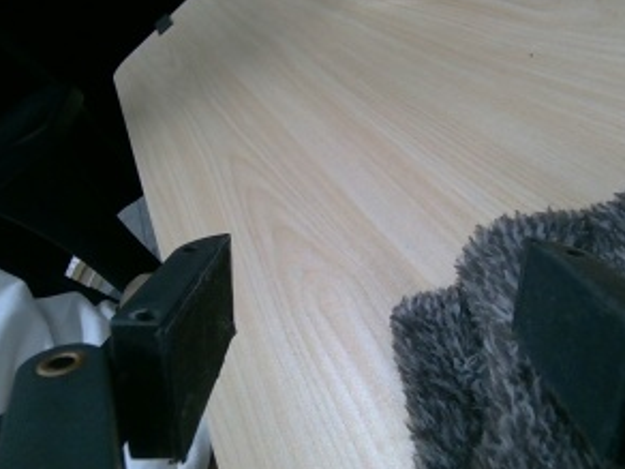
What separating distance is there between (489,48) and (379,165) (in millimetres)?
76

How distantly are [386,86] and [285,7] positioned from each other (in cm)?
18.1

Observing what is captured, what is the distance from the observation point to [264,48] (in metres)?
0.356

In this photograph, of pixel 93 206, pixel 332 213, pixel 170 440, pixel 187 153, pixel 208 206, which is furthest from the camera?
pixel 93 206

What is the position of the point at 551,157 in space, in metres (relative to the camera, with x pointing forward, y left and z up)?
(0.165, -0.087, 0.028)

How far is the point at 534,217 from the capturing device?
0.354 feet

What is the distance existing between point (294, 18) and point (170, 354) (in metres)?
0.342

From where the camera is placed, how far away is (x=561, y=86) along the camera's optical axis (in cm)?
17.9

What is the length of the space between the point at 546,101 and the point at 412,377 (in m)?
0.123

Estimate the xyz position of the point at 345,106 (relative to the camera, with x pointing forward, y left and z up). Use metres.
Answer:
(0.254, -0.018, 0.071)

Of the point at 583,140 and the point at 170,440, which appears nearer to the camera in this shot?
the point at 170,440

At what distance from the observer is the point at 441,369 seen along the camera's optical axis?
0.126 meters

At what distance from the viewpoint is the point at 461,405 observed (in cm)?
12.1

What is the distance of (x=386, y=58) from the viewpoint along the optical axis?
0.257 m

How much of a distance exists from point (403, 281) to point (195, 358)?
109 mm

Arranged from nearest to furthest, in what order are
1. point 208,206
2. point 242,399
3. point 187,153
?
1. point 242,399
2. point 208,206
3. point 187,153

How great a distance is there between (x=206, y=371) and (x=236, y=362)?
11.9 cm

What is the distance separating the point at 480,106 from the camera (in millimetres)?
198

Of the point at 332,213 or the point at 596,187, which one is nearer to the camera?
the point at 596,187

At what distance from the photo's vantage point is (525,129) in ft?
0.585

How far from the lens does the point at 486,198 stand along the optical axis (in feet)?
0.564

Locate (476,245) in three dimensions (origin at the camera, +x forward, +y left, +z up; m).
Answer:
(0.124, -0.044, -0.003)

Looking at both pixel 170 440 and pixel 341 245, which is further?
pixel 341 245
